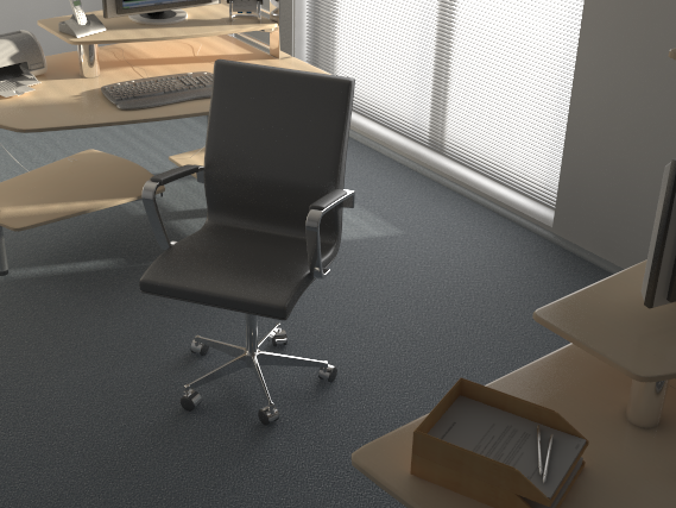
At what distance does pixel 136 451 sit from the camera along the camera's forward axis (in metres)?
3.40

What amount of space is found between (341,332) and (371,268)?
1.70 feet

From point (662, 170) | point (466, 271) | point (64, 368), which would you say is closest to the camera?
point (64, 368)

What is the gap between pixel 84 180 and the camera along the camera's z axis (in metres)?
4.50

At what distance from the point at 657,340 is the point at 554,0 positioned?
2.43 m

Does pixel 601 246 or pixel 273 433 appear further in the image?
pixel 601 246

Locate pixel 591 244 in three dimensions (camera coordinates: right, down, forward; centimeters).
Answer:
(111, -4, 458)

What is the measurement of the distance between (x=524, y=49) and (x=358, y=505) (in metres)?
2.35

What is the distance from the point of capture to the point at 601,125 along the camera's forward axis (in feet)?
14.3

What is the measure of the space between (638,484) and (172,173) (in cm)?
185

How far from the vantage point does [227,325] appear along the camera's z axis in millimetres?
4059

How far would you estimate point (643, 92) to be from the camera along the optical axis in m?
4.13

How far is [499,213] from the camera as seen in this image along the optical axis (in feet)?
16.3

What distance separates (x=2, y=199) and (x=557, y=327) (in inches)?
105

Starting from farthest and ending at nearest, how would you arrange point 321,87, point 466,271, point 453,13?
1. point 453,13
2. point 466,271
3. point 321,87

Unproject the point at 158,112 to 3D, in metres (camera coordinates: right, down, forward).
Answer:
(-0.67, -0.53, 3.99)

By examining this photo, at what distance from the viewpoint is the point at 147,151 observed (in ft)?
18.0

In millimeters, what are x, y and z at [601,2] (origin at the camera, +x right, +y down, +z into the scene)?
(1056, -1004, 4171)

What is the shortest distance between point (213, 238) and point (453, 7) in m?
2.01

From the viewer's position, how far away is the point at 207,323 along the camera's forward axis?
4070 millimetres

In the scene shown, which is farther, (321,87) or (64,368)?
(64,368)

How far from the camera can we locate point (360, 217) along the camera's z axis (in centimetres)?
489

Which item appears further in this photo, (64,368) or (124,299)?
(124,299)
